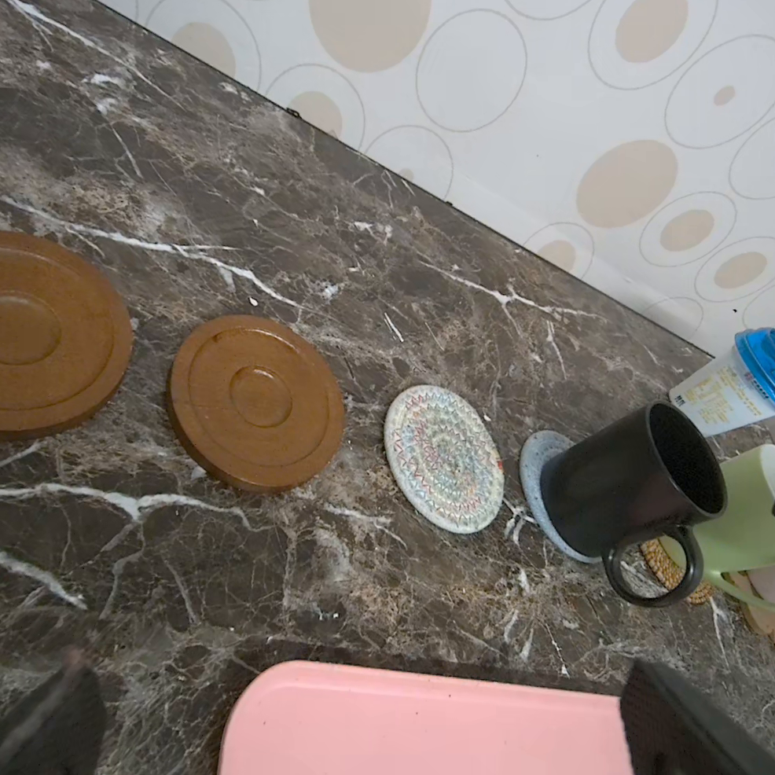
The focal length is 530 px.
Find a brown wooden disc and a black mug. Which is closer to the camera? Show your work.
Brown wooden disc: at (0, 335), depth ~ 25.9 cm
Black mug: at (634, 482), depth ~ 35.3 cm
Comparison: 25.9 < 35.3
Answer: brown wooden disc
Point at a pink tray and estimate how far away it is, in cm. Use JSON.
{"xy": [378, 767], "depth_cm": 26.4}
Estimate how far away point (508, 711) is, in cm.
31.6
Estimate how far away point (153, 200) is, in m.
0.358
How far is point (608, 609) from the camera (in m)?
0.408
